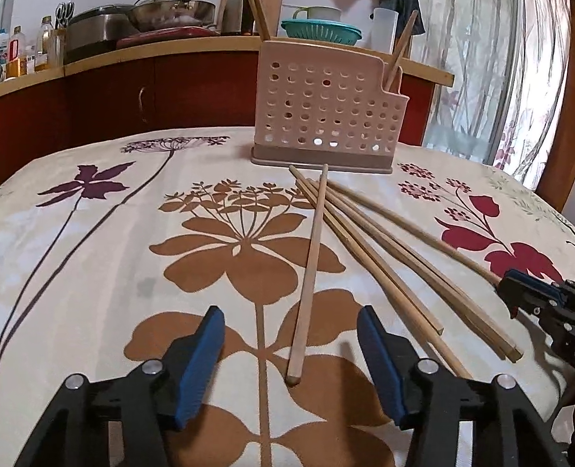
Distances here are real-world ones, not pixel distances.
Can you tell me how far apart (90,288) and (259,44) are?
620 millimetres

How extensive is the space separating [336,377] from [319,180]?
0.22 m

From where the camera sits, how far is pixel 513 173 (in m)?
1.33

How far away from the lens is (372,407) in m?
0.10

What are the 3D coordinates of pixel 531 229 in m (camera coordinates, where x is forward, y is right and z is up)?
(0.274, 0.330, 0.009)

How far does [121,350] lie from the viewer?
0.362 ft

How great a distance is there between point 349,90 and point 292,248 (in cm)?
19.7

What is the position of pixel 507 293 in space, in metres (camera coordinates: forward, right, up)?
(0.159, 0.164, -0.043)

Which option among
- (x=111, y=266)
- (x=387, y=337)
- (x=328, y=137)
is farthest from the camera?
(x=328, y=137)

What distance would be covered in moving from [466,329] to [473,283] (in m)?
0.05

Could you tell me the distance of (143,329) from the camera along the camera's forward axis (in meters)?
0.12

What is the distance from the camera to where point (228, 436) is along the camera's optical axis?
87mm

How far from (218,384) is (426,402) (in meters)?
0.09

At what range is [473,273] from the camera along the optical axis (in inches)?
7.29

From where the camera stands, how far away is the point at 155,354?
0.11m

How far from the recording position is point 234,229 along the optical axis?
8.14 inches

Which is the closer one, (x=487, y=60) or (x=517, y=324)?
(x=517, y=324)

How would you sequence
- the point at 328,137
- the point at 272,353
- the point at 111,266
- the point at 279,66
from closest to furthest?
the point at 272,353, the point at 111,266, the point at 279,66, the point at 328,137

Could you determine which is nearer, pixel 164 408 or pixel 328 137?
pixel 164 408

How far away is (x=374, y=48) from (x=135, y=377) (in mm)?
1077

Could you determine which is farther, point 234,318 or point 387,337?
point 234,318

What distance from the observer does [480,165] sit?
49.7 cm

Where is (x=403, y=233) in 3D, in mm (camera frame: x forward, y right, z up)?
(223, 98, 0)
